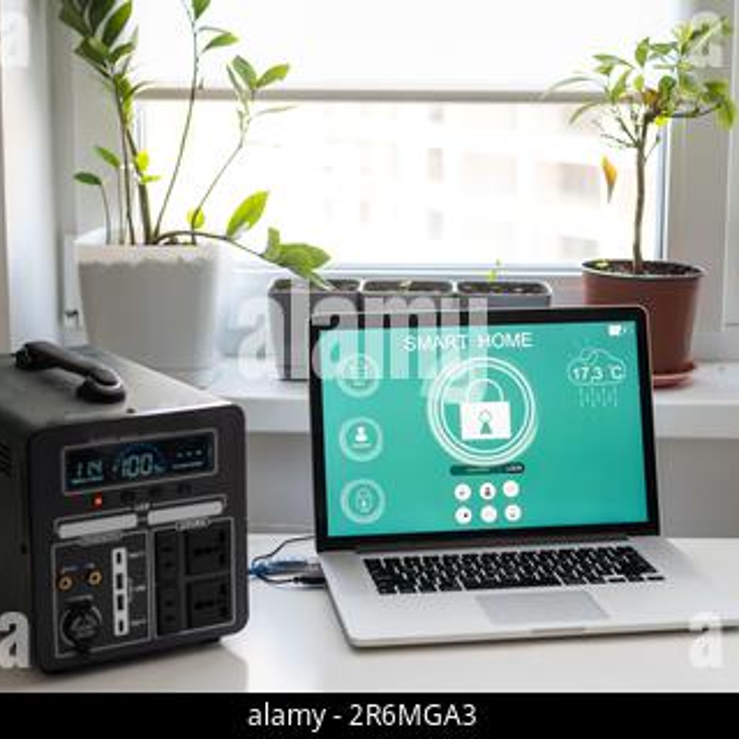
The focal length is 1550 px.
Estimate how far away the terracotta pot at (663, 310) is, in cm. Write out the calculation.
Opposite edges: (582, 275), (703, 275)
Actual span ≈ 16.9 cm
Span in pixels = 703 - 582 = 121 px
Distance = focal length · actual span / span in pixels = 1550 · 16.9 / 121 = 216.5 cm
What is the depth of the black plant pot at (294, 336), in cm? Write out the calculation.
Opposite edges: (296, 278), (296, 381)
Actual span ≈ 14.6 cm
Span in pixels = 381 - 278 = 103 px
Distance = focal length · actual span / span in pixels = 1550 · 14.6 / 103 = 219.7 cm
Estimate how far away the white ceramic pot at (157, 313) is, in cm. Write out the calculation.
Opposite edges: (80, 303), (220, 303)
Actual span ≈ 19.2 cm
Span in pixels = 220 - 80 = 140 px
Distance = focal length · actual span / span in pixels = 1550 · 19.2 / 140 = 212.6 cm
